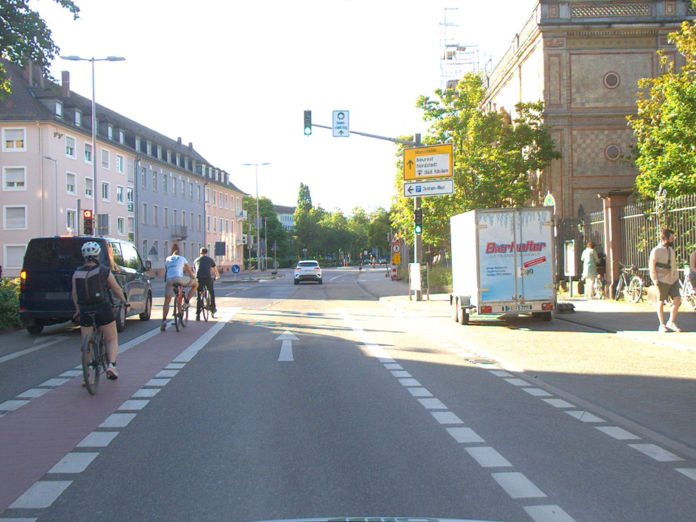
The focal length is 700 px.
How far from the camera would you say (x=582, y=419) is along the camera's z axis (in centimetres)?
712

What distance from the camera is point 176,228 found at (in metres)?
78.3

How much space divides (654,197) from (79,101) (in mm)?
60302

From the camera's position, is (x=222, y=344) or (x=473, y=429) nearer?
(x=473, y=429)

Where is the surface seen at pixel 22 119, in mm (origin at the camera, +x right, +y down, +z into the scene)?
(-23343, -9637, 50279)

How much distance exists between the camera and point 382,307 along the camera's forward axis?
24.3 meters

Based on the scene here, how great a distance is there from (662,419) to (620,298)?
14.8 m

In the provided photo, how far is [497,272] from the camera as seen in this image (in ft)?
51.3

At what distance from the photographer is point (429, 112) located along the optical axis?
28023 mm

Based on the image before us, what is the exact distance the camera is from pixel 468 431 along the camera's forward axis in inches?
257

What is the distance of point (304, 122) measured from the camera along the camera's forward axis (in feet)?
79.7

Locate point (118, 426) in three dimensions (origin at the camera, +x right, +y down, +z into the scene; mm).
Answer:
(-2150, 1476, 6587)

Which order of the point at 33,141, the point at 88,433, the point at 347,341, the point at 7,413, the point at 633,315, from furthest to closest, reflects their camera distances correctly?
the point at 33,141 → the point at 633,315 → the point at 347,341 → the point at 7,413 → the point at 88,433

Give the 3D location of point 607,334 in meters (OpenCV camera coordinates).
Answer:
(5.20, 1.40, 14.07)

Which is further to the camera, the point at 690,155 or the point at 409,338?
the point at 690,155

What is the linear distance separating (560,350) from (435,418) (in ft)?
18.8

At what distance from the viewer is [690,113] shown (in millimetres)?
20289

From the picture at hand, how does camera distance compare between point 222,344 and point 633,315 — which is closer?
point 222,344

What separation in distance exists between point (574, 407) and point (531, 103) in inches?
921

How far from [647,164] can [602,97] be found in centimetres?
719

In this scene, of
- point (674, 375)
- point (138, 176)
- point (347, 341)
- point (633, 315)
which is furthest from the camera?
point (138, 176)

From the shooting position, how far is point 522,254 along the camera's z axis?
615 inches

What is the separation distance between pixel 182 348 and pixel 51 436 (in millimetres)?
6461
